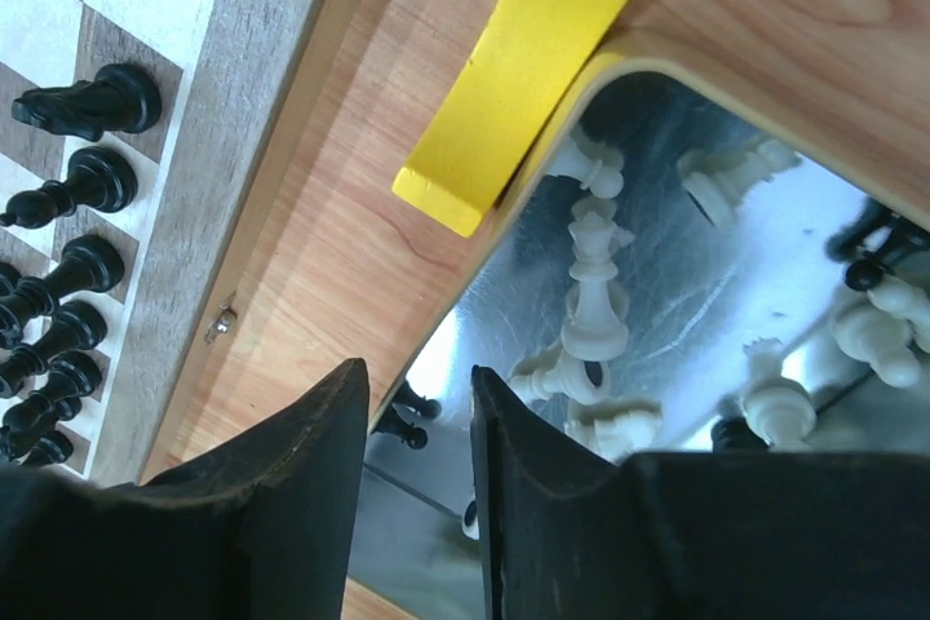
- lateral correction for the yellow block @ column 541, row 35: right
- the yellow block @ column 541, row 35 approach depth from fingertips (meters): 0.05
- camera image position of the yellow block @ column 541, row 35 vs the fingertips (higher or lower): higher
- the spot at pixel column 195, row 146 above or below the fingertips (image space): above
